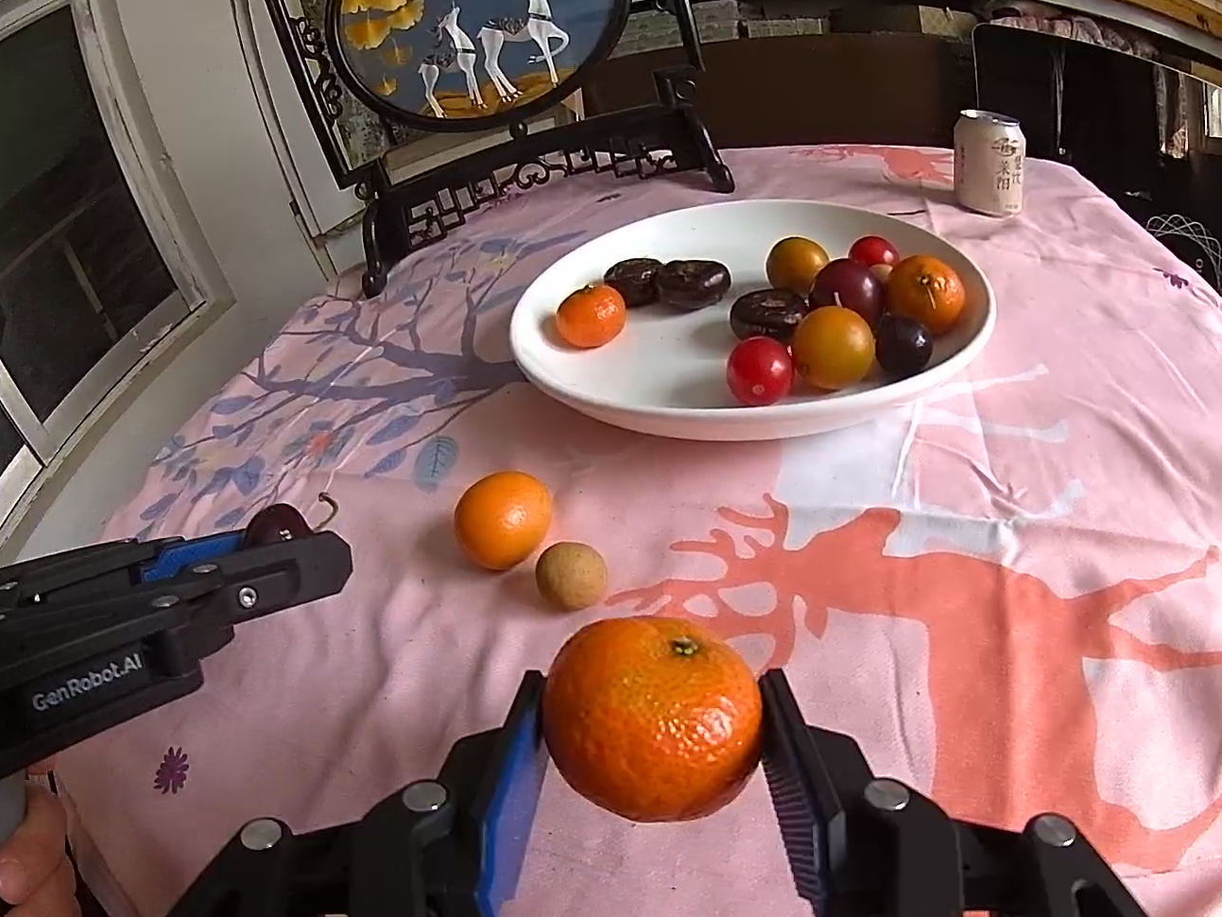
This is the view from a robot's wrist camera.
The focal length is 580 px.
Operator: To pick up the small tan fruit at <569, 572>, how wide is it across?
Robot: ~2.4 centimeters
Operator: Please identify which of the white plate and the large orange mandarin at <653, 704> is nearest the camera.
Robot: the large orange mandarin
Operator: From this photo, how wide is the large orange mandarin at <653, 704>?
Robot: ~4.0 centimeters
Operator: Depth of the pink bench cloth from the viewer?
Robot: ~16.3 centimeters
Operator: Please report the distance between the lens and the small tan fruit at <569, 572>.
Robot: ~19.5 centimeters
